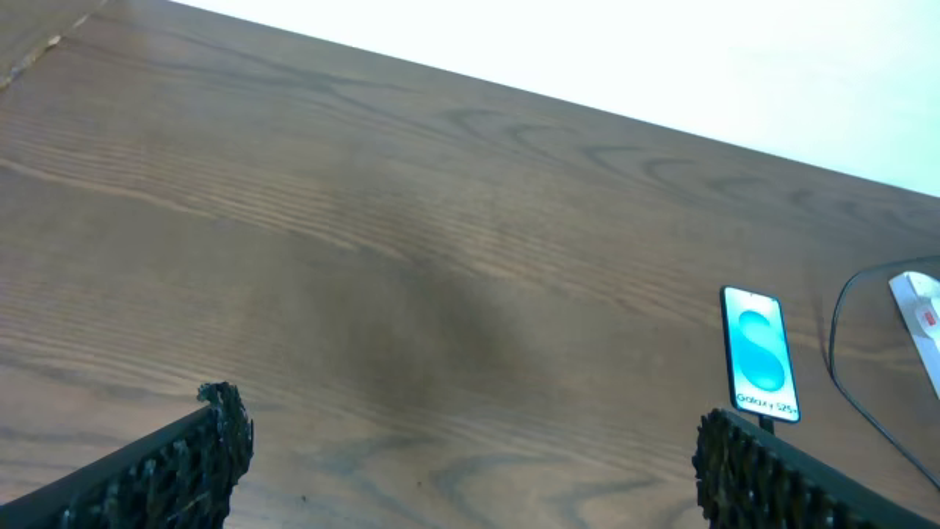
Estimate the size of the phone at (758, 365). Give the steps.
Real size ≈ 15.1 cm
Endpoints: (746, 292), (767, 415)
Size in the image = sqrt((767 - 746)^2 + (415 - 292)^2) = 125 px
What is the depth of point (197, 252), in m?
0.493
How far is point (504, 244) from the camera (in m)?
0.570
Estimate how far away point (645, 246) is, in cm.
61.1
